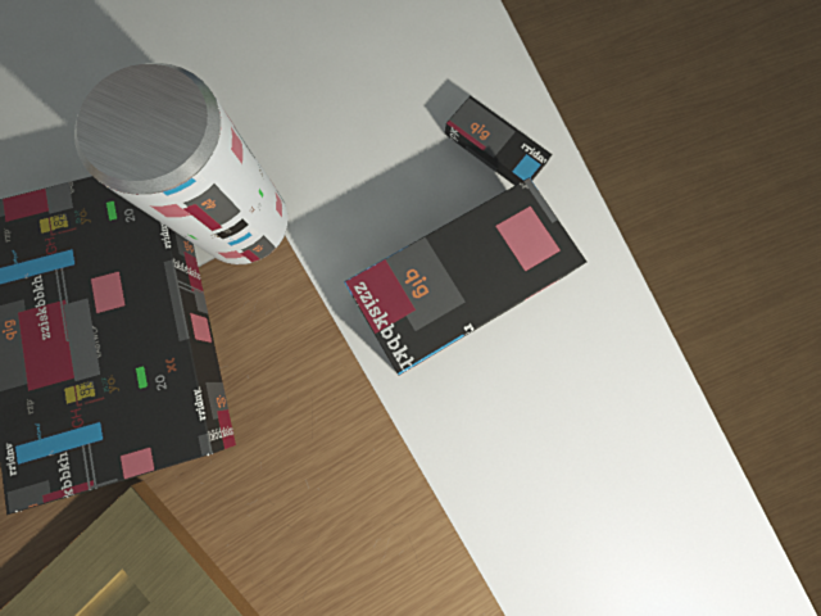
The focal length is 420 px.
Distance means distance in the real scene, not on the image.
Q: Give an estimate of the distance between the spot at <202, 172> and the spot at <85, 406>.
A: 0.165m
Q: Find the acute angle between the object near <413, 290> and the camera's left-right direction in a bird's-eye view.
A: 31 degrees
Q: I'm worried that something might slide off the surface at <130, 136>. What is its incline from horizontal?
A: 0 degrees
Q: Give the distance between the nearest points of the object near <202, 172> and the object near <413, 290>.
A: 0.063m
